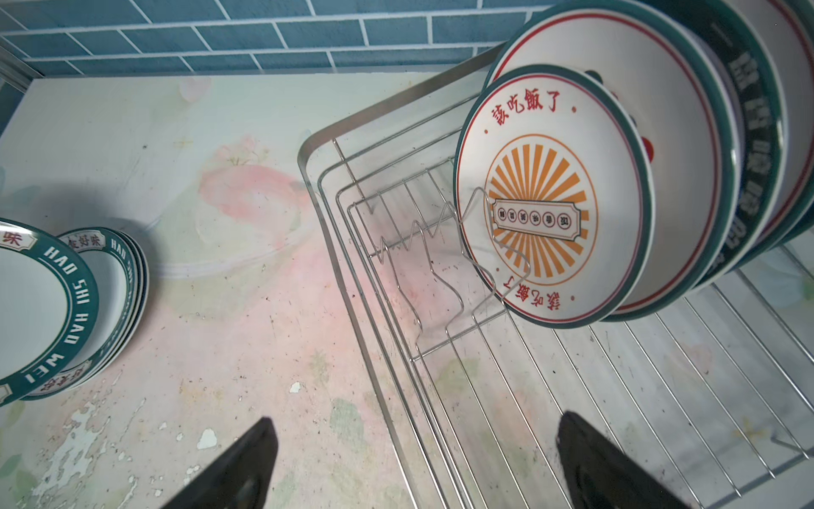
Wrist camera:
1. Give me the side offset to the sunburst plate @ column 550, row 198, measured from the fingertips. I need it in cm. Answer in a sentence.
Measured left/right from the fingertips, the sunburst plate @ column 550, row 198 sits 10.3 cm right.
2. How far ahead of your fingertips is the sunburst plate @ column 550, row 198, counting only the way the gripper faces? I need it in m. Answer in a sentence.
The fingertips would come level with the sunburst plate @ column 550, row 198 after a forward move of 0.147 m.
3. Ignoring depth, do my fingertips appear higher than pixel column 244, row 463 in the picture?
Yes.
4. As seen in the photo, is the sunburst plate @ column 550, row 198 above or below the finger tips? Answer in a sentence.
In the photo, the sunburst plate @ column 550, row 198 is above the finger tips.
